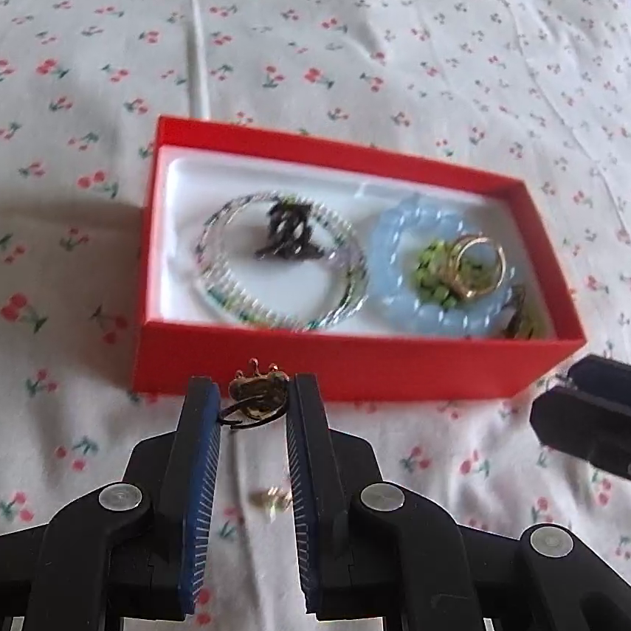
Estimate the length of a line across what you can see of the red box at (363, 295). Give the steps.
True size ~ 10.8 cm
Edges: (356, 400), (373, 149)
Size in pixels = sqrt((373 - 356)**2 + (400 - 149)**2) = 252 px
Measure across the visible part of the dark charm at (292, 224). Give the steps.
True size ~ 2.2 cm
Edges: (290, 260), (294, 202)
Size in pixels = sqrt((294 - 290)**2 + (260 - 202)**2) = 58 px
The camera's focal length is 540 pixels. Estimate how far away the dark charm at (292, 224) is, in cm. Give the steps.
Distance = focal length * true size / size in pixels = 540 * 2.2 / 58 = 20.5 cm
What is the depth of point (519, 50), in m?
0.434
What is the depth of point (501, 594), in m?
0.061
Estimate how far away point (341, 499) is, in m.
0.081
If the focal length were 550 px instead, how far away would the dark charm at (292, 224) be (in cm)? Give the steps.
Distance = focal length * true size / size in pixels = 550 * 2.2 / 58 = 20.9 cm
